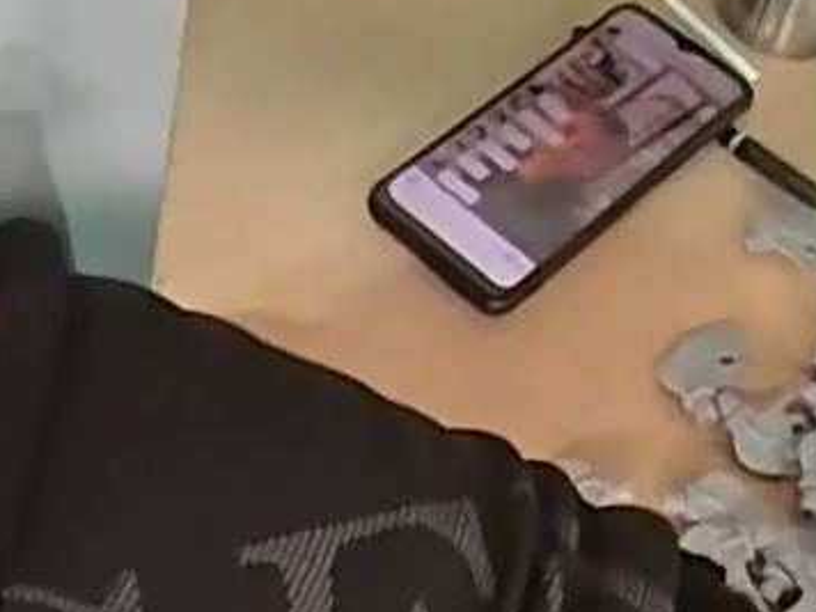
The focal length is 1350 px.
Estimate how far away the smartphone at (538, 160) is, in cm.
55.9
